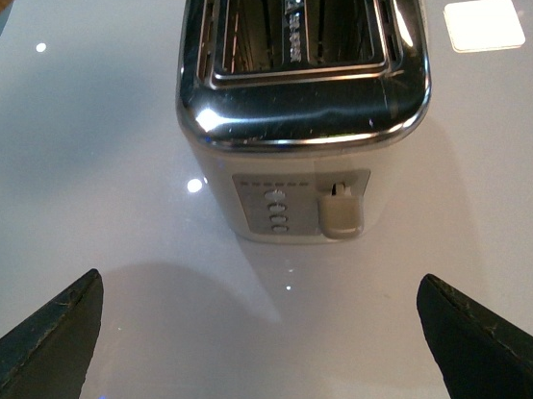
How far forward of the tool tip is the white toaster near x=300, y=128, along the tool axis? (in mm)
121 millimeters
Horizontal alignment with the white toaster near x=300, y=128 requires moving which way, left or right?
Right
